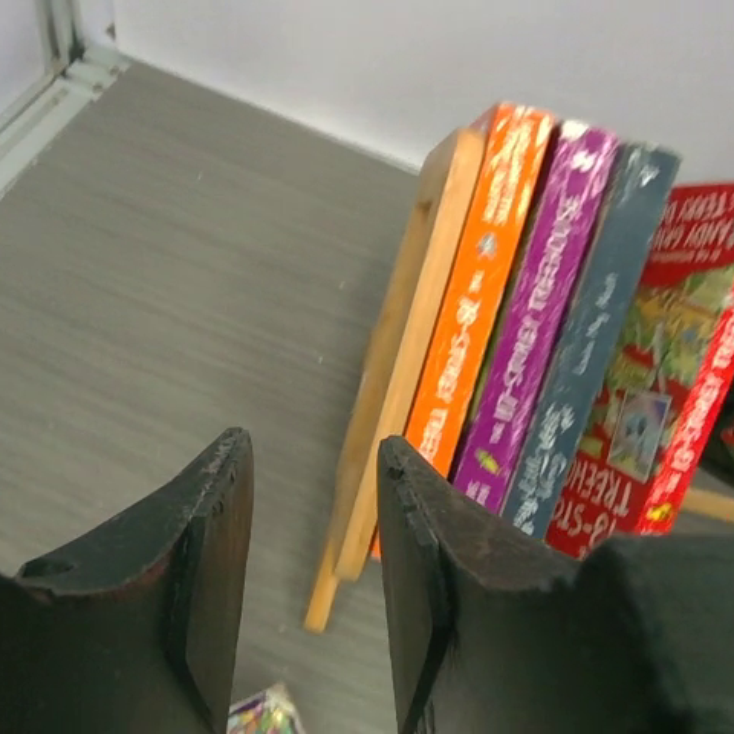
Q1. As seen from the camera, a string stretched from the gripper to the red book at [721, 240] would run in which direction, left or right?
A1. right

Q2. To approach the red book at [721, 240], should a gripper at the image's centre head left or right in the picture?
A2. right

